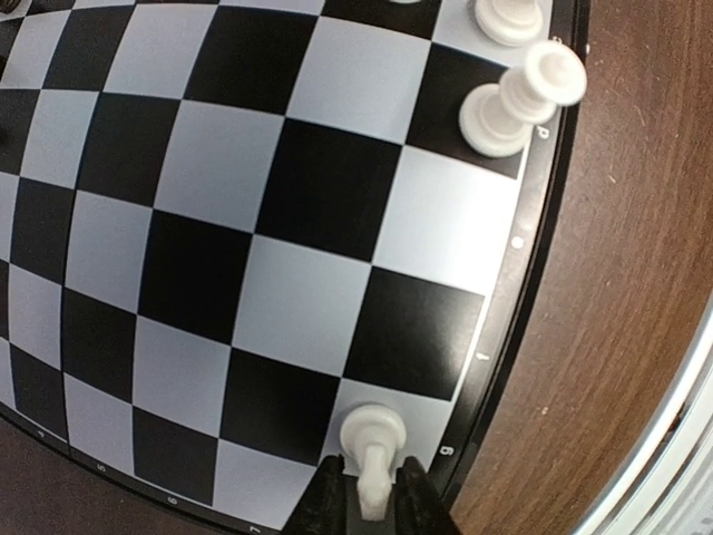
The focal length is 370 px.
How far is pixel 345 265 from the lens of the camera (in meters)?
0.094

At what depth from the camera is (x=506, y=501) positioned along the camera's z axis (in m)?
0.123

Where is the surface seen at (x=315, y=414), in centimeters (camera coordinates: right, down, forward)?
(-1.4, 3.8, 10.0)

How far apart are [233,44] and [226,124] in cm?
2.4

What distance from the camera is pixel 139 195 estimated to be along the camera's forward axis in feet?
0.300

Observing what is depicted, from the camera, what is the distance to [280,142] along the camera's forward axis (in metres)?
0.090

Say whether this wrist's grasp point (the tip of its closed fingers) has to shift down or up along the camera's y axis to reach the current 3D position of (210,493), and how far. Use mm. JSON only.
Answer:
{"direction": "down", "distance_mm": 19}

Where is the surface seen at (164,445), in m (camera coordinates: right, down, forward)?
(-0.066, 0.054, 0.102)

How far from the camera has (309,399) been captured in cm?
9.9

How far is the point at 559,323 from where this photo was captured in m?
0.114

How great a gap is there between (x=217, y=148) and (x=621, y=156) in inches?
5.10

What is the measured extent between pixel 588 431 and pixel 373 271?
107mm

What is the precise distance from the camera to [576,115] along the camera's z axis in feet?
0.296

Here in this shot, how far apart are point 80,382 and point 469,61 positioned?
15.7 centimetres

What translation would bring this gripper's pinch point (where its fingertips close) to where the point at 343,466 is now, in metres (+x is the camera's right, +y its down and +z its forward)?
(-0.007, 0.000, 0.004)

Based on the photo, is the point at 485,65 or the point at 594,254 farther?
the point at 594,254

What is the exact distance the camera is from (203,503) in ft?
0.346

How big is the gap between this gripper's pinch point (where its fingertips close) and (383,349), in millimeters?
35

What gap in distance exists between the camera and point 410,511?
0.068 m

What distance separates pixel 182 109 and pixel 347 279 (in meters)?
0.066

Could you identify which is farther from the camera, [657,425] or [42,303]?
[657,425]

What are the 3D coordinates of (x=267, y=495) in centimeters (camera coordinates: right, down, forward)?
(-3.2, 7.0, 10.4)

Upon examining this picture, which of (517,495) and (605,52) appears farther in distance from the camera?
(517,495)

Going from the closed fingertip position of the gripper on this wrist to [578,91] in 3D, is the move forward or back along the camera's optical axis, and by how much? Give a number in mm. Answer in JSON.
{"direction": "back", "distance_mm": 41}
